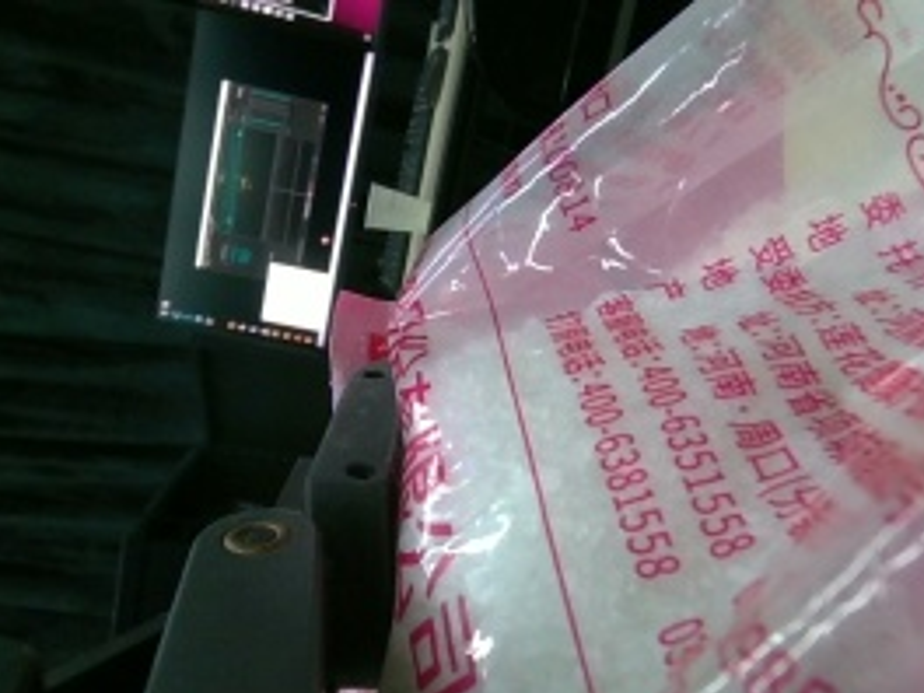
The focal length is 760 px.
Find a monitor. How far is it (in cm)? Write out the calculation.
Location: (281, 71)
Opposite edges: (179, 163), (352, 190)
Apparent size = √((352 - 179)² + (190 - 163)²) = 175 px
Actual size ≈ 40.9 cm
Depth = focal length · actual size / apparent size = 760 · 40.9 / 175 = 177.6 cm
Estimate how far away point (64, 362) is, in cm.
217.7
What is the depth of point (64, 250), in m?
2.133
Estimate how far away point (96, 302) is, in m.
2.162
